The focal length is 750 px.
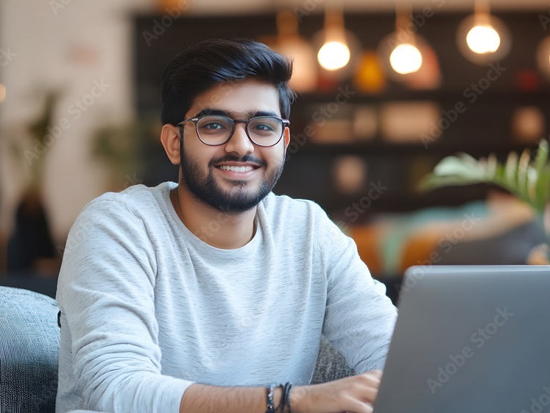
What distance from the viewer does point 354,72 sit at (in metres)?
5.55

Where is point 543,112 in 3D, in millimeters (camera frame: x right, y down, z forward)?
(1992, -698, 5629)

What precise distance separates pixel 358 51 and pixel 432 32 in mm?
586

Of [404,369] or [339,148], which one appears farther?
[339,148]

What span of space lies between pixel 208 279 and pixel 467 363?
0.57 meters

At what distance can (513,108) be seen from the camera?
562 centimetres

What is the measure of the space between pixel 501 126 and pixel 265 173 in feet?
14.7

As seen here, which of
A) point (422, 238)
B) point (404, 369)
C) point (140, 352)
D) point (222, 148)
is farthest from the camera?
point (422, 238)

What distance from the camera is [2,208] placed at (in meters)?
5.23

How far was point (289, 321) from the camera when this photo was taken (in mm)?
1517

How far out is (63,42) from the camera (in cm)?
544

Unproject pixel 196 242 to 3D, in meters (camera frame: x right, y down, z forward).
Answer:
(-0.16, 0.07, 1.49)

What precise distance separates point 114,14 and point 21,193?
4.77ft

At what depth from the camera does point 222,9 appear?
18.0ft

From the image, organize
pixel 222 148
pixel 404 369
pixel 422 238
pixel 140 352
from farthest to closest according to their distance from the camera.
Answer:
pixel 422 238 → pixel 222 148 → pixel 140 352 → pixel 404 369

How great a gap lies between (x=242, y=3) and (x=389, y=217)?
75.6 inches

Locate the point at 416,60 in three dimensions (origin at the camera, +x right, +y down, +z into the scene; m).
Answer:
(0.91, -0.94, 4.87)

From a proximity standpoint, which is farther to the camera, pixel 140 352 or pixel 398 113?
pixel 398 113

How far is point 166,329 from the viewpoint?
4.58ft

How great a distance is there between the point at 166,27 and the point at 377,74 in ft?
5.20

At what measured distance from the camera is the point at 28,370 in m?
1.41

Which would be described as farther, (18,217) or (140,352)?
(18,217)

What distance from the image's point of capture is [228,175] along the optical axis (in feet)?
4.87
